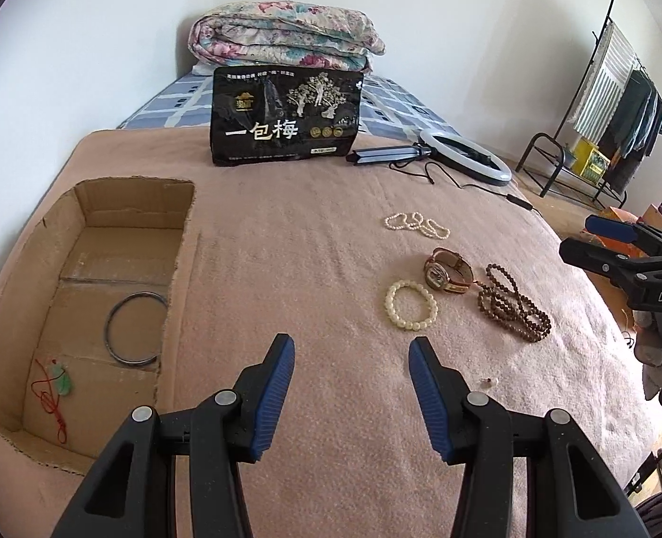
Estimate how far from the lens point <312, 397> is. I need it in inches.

Looks like 8.1 in.

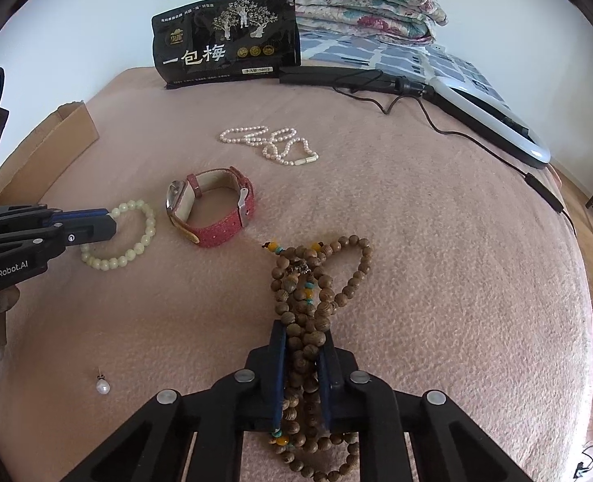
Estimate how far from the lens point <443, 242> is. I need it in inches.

Looks like 6.1 in.

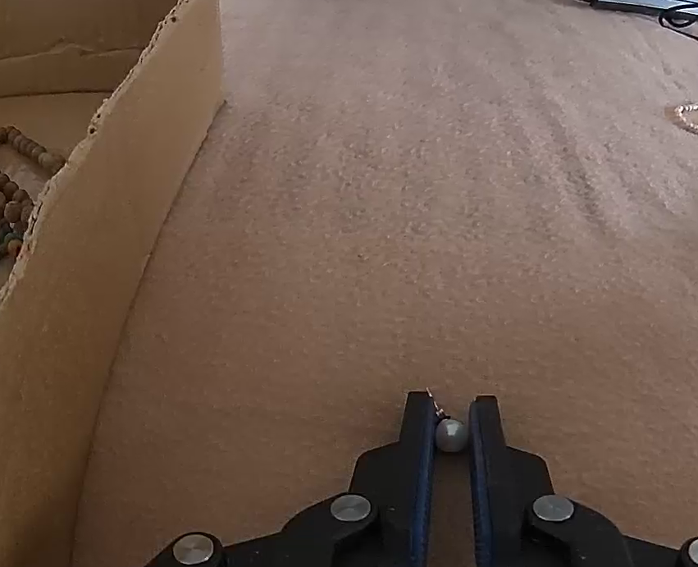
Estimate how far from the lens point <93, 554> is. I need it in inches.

Looks like 3.9 in.

